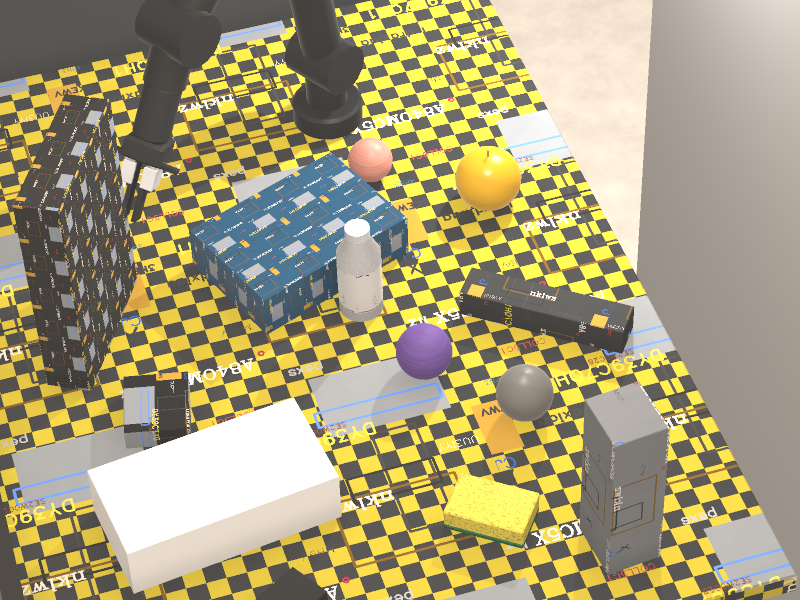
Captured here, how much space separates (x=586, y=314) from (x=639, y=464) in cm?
37.5

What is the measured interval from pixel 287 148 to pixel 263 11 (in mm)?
254

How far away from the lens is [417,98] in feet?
10.74

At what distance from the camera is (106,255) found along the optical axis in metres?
2.91

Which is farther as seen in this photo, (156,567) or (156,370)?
(156,370)

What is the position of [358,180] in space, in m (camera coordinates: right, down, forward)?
(-0.052, -0.148, 3.080)

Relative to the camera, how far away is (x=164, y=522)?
2699 mm

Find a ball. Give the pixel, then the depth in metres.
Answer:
(424, 351), 2.881 metres

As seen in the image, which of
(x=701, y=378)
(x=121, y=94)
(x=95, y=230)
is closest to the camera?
(x=95, y=230)

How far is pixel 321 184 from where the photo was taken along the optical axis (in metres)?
3.08

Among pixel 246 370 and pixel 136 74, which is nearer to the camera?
pixel 246 370

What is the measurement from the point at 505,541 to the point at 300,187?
0.57 meters

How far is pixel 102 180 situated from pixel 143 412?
0.27 meters

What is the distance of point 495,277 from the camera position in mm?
2989

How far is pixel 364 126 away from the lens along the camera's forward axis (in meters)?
3.24

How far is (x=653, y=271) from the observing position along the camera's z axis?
12.868 ft

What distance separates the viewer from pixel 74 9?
327.0 centimetres

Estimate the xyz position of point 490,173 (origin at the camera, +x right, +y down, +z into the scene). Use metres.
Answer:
(0.112, -0.157, 3.068)
